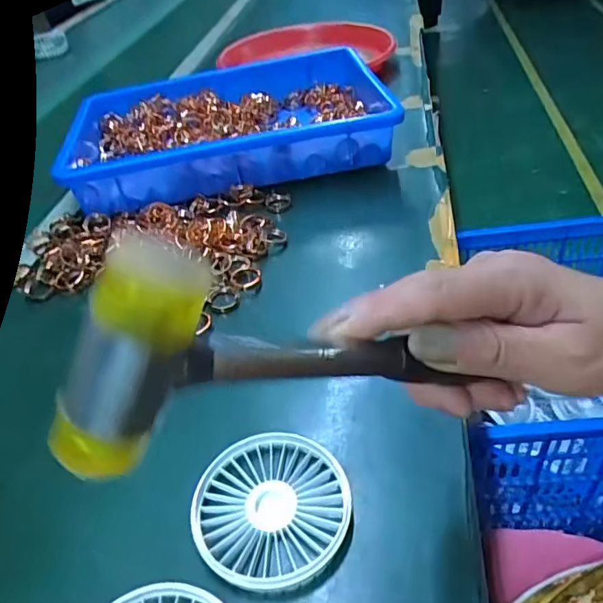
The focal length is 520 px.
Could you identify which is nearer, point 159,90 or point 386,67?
point 159,90

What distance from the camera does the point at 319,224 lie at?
0.51m

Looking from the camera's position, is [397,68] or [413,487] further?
[397,68]

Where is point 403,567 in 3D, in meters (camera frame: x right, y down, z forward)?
(0.054, 0.142, 0.278)

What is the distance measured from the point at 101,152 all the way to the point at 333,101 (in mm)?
293

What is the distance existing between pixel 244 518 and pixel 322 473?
0.169 ft

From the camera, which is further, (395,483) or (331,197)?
(331,197)

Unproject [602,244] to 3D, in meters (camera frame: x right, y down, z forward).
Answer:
(0.606, -0.114, 1.047)

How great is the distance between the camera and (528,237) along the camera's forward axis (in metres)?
1.02

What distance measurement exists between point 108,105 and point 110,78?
1154 mm

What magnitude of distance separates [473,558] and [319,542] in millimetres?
83

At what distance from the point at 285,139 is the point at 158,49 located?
1.32 m

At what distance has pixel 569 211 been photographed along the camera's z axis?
1692 mm

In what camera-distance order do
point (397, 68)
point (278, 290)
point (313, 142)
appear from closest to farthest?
point (278, 290), point (313, 142), point (397, 68)

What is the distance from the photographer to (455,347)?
0.18 meters

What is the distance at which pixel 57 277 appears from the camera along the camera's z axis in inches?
18.54

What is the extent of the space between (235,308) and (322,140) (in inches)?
8.21

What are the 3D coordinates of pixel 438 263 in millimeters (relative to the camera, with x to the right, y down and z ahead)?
(119, -33, 454)

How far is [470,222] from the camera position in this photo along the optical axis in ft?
5.89

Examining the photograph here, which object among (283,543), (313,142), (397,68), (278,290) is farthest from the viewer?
(397,68)

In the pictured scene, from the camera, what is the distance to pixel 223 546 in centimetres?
28.6

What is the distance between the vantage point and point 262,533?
0.29 metres

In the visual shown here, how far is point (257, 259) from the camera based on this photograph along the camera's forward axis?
0.47 m
